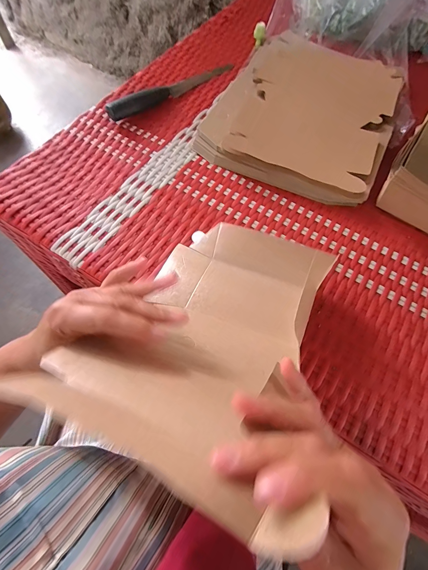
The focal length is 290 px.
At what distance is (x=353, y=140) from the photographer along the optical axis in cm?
40.6

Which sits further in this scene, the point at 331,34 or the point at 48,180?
the point at 331,34

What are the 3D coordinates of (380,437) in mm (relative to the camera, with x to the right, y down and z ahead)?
(156, 142, 268)

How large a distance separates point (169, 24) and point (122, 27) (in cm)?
32.4

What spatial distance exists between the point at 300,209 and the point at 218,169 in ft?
0.423

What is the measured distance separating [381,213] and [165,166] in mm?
304

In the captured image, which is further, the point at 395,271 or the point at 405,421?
the point at 395,271

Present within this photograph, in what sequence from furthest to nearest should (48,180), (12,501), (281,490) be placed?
(48,180)
(12,501)
(281,490)

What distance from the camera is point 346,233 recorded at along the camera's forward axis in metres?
0.373

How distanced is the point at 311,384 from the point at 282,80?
461 millimetres

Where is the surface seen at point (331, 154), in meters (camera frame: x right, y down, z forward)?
(0.163, -0.181, 0.397)

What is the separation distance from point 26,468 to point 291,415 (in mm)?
206

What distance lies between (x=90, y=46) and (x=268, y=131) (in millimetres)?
1829

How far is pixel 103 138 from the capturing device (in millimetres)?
425

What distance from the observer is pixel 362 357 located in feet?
0.989

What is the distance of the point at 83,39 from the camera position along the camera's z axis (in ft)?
5.273

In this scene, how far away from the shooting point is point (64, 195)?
37.4cm

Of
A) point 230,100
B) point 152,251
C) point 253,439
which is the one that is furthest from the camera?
point 230,100

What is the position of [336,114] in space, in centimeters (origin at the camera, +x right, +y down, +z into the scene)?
(18.3, -25.5, 42.9)

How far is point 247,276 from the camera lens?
31.7 cm

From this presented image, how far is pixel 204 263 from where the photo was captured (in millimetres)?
332

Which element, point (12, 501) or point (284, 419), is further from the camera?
point (12, 501)

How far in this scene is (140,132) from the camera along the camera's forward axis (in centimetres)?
43.7
